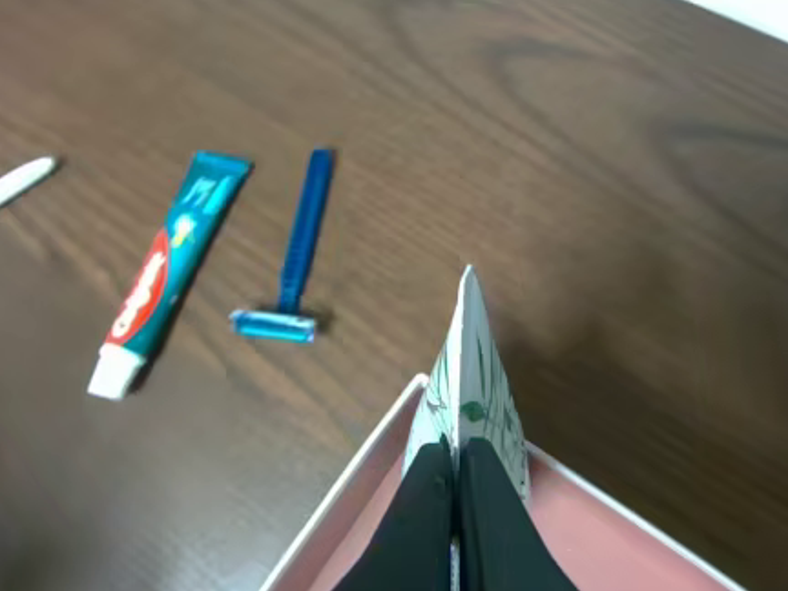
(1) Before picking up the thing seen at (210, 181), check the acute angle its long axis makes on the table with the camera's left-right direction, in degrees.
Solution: about 71 deg
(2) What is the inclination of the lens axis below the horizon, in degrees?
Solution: about 71 deg
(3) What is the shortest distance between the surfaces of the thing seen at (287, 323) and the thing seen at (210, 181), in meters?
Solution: about 0.032 metres
